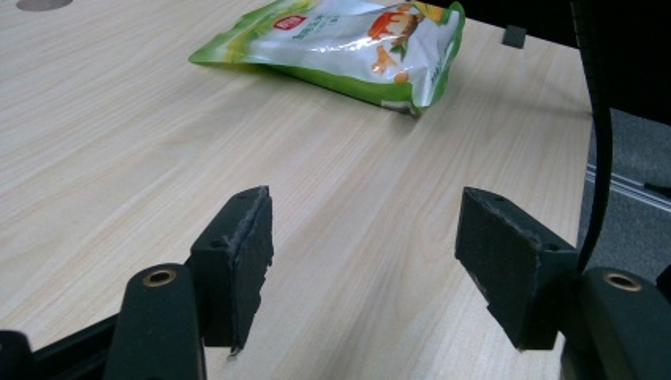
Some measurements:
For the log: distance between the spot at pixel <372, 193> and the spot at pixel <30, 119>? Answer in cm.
24 cm
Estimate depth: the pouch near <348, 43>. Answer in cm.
25 cm
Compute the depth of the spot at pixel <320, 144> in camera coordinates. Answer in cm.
23 cm
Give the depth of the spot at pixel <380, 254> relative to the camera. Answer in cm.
18 cm
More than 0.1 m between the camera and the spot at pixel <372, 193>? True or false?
True
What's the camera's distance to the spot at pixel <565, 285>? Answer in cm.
7 cm
